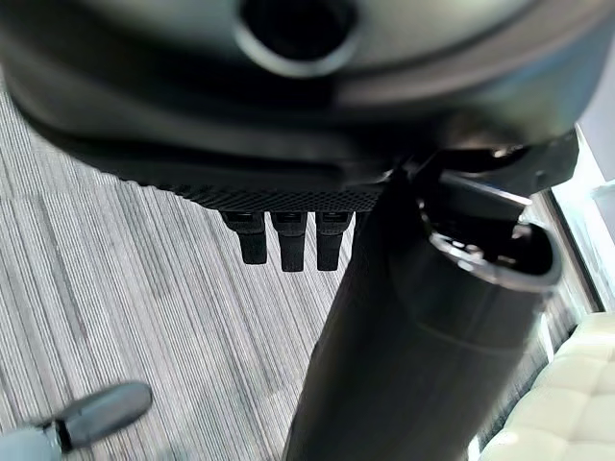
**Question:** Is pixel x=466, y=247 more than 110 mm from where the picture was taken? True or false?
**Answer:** false

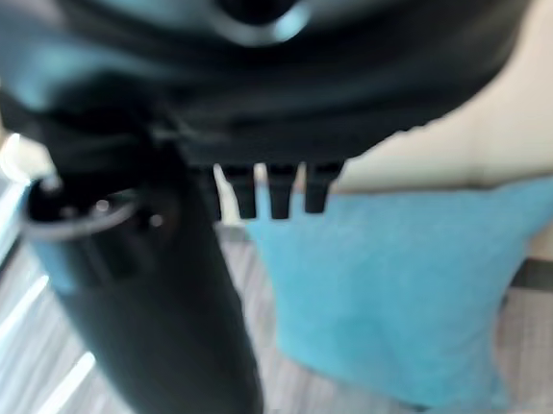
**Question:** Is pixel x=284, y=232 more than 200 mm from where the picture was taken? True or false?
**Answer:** true

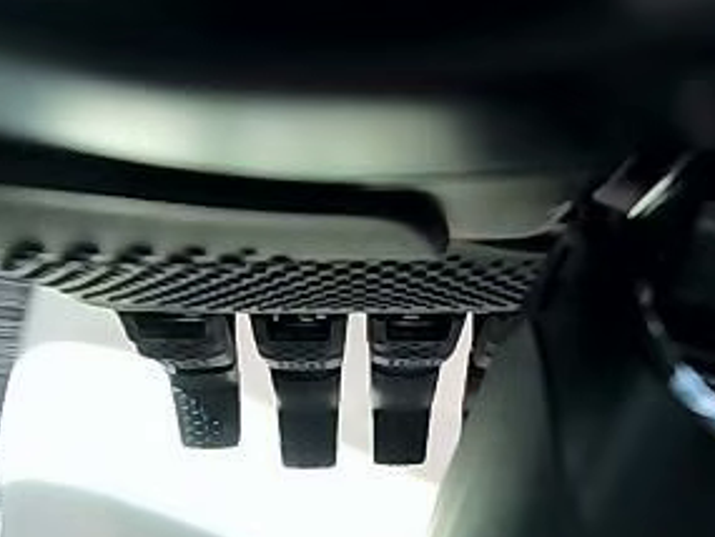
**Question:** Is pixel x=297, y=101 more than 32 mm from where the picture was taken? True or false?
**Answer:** true

